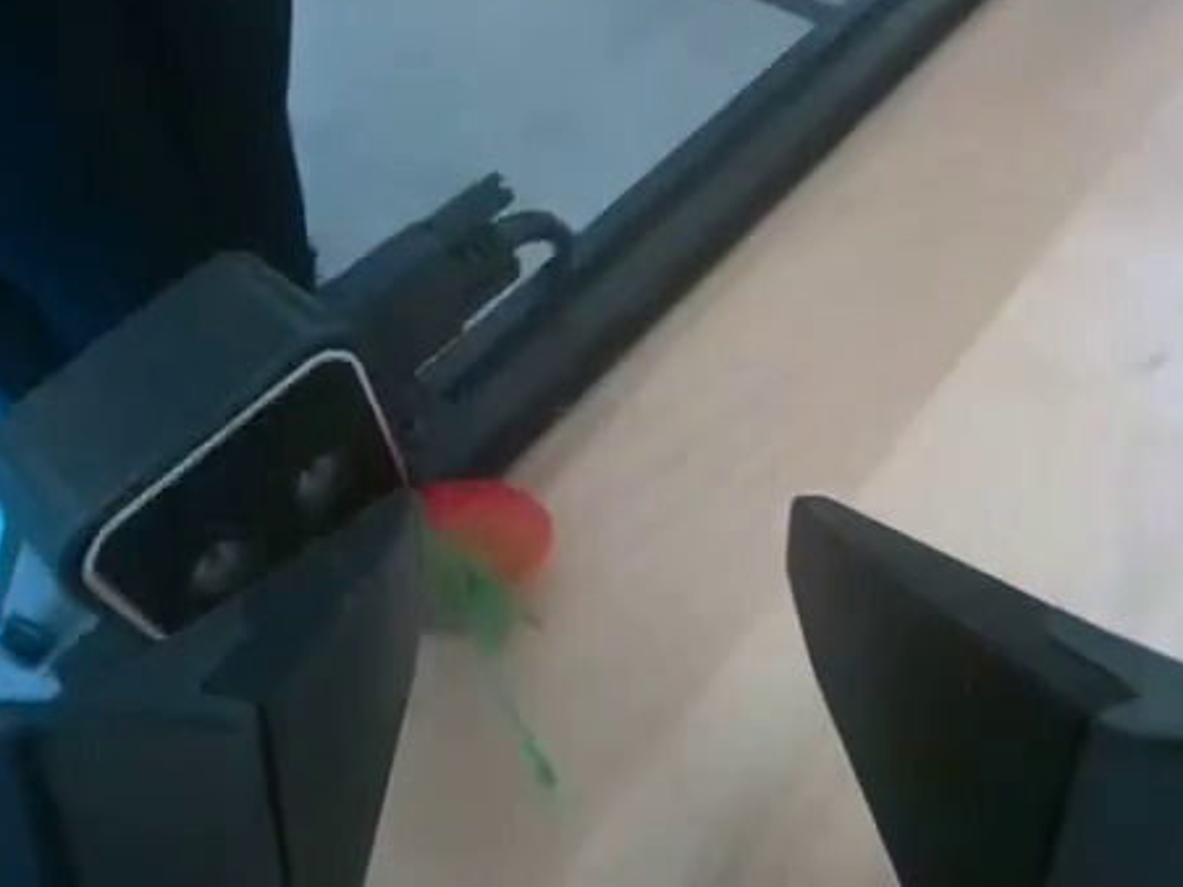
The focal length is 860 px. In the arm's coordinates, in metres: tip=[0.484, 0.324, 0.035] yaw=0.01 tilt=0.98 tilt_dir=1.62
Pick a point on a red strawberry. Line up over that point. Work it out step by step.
Red strawberry: pixel (486, 534)
Where the gripper would land: (600, 656)
Offset right in the image ≈ -0.018 m
Offset up in the image ≈ 0.018 m
Image right, in the arm's axes = (cos(yaw), sin(yaw)) = (cos(0.01), sin(0.01)) = (1.000, 0.010)
Image up, in the arm's axes = (-sin(yaw), cos(yaw)) = (-0.010, 1.000)
Move = offset right · image right + offset up · image up = -0.018 · (1.000, 0.010) + 0.018 · (-0.010, 1.000) = (-0.018, 0.018) m
Target = tip + move = (0.484, 0.324) + (-0.018, 0.018) = (0.466, 0.342) m
Distance to move = √((-0.018)² + 0.018²) = 0.025 m
Already lined up (within 0.02 m)? 0.025 ≥ 0.02, so no
